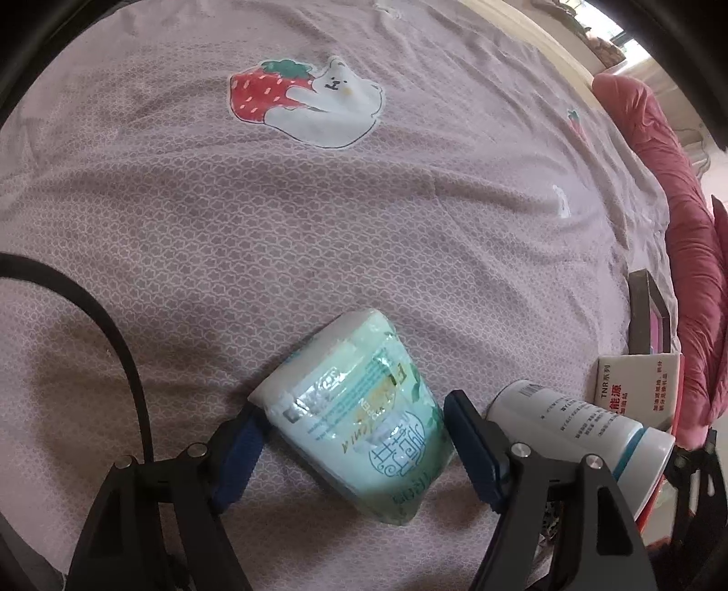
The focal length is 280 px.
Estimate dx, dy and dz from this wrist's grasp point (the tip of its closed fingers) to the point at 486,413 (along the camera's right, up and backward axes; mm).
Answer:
(70, -18, -6)

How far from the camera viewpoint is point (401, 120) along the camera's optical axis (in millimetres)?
132

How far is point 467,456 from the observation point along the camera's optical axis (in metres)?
0.082

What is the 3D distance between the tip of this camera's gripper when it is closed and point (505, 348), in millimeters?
81

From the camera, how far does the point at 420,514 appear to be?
0.111 meters

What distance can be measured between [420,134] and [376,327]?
12.0 centimetres

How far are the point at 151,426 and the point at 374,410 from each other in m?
0.086

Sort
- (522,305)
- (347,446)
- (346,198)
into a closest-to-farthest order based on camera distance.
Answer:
(347,446) < (346,198) < (522,305)

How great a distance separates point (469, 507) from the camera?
0.121 meters

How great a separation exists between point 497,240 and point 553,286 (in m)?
0.064

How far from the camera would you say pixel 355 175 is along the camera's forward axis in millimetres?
110

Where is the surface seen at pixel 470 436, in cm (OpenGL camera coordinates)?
(3.7, -4.0, -8.3)

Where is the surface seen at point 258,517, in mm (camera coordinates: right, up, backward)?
(-42, -82, -87)

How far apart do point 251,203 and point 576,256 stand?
23.7cm

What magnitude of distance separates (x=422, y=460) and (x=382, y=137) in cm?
15.0

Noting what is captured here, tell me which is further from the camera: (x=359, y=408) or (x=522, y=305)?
(x=522, y=305)

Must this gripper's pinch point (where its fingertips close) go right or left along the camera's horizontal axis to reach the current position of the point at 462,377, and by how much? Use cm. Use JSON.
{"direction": "right", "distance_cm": 4.9}

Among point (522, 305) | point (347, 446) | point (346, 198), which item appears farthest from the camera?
point (522, 305)

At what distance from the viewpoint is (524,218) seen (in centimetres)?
15.3

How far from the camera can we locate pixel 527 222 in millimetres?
154

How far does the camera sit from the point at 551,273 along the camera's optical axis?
0.160m

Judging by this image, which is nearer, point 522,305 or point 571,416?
point 571,416

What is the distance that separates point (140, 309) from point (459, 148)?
0.184 metres

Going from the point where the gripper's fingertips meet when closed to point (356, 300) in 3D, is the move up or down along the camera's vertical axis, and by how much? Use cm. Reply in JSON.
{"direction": "up", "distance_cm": 4.1}

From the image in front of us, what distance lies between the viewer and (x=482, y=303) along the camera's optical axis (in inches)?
5.18

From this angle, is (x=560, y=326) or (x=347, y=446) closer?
(x=347, y=446)

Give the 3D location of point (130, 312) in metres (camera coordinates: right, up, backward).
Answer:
(-0.087, 0.002, -0.080)
